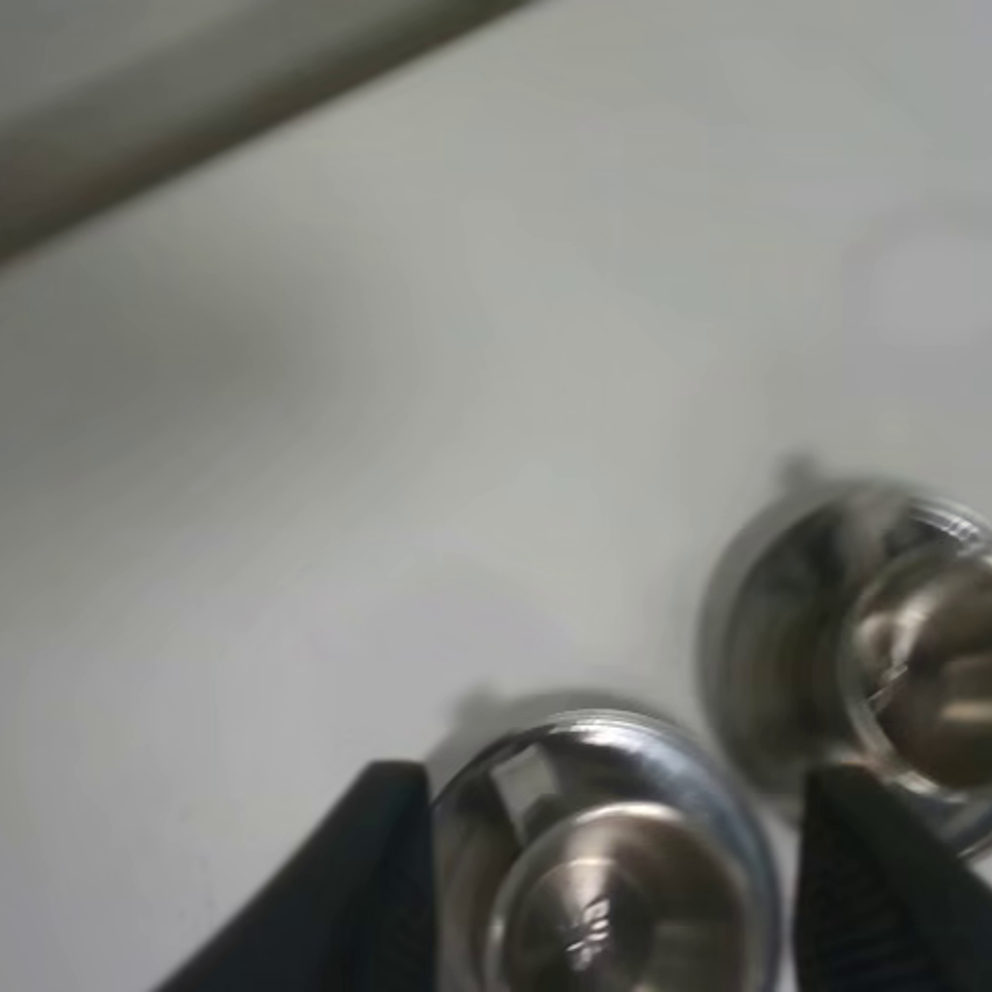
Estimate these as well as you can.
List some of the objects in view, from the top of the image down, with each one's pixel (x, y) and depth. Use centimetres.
- stainless steel bowl: [540, 780], 28.9 cm
- stainless steel cup: [594, 850], 27.8 cm
- stainless steel bowl: [612, 897], 27.5 cm

